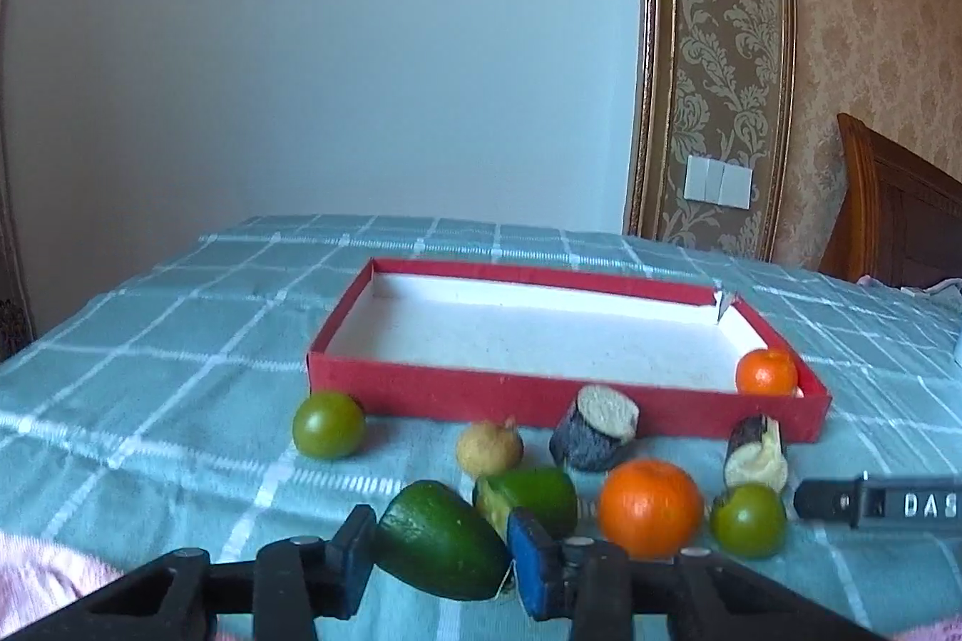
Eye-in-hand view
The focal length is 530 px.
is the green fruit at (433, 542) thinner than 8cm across Yes.
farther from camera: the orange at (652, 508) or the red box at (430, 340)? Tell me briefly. Probably the red box.
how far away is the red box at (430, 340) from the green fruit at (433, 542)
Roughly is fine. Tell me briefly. Looks like 25cm.
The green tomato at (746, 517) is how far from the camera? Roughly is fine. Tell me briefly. Roughly 19cm from the viewpoint.
